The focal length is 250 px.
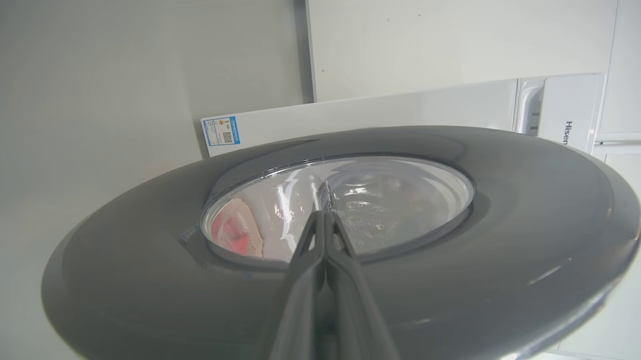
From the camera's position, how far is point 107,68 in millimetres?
439

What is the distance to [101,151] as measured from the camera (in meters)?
0.437

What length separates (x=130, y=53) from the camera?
477mm

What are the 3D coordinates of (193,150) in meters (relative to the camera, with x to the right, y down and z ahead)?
(-0.325, -0.107, 0.615)

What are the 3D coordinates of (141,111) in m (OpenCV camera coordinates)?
(-0.381, -0.172, 0.506)

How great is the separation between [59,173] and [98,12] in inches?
11.84

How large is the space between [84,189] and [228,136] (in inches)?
11.07

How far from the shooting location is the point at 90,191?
42.1 cm

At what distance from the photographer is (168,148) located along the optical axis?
1.854 ft

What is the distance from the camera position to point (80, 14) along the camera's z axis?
39.0cm

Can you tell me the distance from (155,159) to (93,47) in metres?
0.227

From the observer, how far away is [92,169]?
423 mm

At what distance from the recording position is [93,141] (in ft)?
1.386

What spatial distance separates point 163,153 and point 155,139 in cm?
3.4

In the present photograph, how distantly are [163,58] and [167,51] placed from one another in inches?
0.80

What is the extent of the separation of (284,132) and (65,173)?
1.241 feet

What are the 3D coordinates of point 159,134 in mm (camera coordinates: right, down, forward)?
(-365, -132, 545)

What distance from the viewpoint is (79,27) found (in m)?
0.392
